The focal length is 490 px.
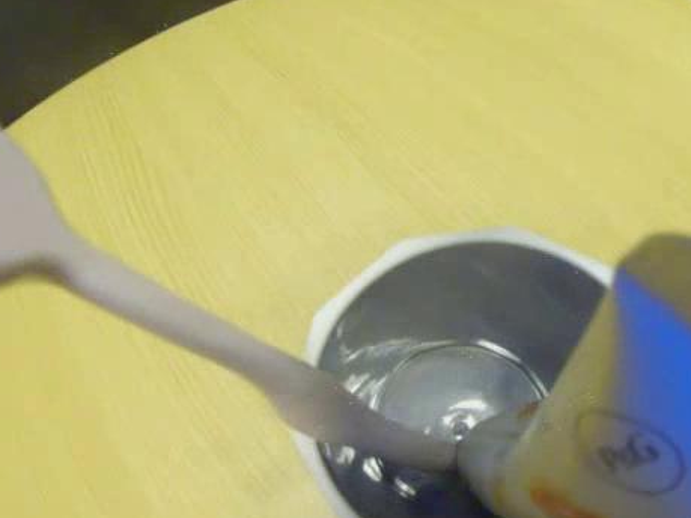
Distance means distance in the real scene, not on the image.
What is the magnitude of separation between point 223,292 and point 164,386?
0.193ft

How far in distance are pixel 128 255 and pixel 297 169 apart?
0.109m

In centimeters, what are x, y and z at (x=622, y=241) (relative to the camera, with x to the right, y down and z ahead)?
(14.0, -1.5, 21.8)

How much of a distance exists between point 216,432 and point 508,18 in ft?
1.263

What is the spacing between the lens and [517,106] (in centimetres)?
27.5

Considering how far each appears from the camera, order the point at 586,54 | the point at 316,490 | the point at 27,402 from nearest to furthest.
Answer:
the point at 316,490 < the point at 27,402 < the point at 586,54

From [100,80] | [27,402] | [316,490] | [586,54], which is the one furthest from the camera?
[100,80]

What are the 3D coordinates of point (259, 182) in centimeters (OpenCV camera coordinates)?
(-4.9, -4.9, 26.7)

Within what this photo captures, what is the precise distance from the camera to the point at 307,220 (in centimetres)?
24.7

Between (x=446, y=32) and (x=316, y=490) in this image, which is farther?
(x=446, y=32)

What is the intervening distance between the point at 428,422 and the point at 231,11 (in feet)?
1.447

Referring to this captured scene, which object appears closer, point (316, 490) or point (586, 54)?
point (316, 490)

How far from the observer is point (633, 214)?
0.226 metres

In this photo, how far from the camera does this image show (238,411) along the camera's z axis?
202mm

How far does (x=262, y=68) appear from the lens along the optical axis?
32.9 centimetres

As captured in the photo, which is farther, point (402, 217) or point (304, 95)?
point (304, 95)

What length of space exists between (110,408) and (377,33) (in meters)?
0.330

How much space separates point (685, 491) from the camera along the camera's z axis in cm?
3.3

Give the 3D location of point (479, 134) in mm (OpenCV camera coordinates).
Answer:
(74, -84, 265)

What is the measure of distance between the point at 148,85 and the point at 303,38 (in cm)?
12.8

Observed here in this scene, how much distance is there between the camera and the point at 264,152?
0.915 feet

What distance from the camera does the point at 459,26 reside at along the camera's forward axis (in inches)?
12.99

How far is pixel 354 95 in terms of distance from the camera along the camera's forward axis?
11.62 inches
